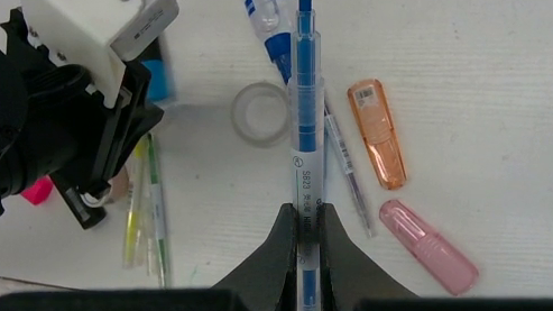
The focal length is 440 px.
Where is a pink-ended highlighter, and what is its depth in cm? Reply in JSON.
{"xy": [442, 259], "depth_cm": 32.1}
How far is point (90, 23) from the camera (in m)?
0.19
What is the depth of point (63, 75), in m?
0.22
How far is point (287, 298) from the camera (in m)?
0.08
